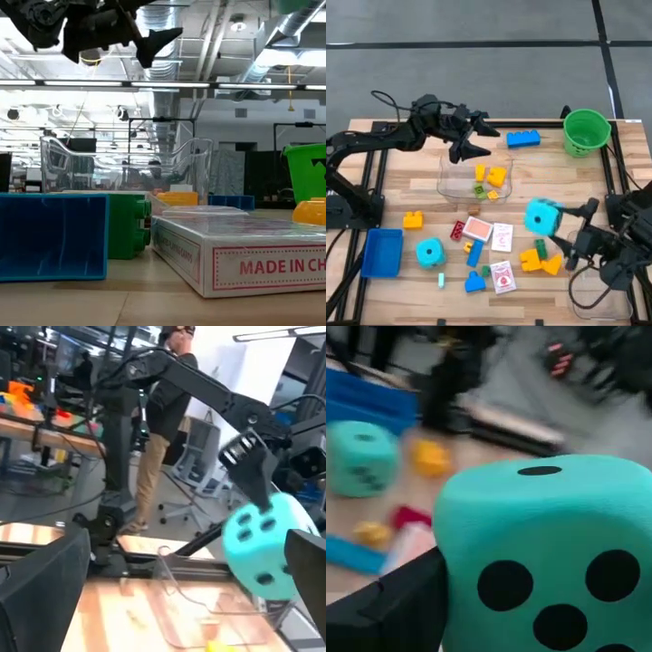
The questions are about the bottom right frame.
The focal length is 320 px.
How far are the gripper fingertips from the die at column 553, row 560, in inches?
0.9 inches.
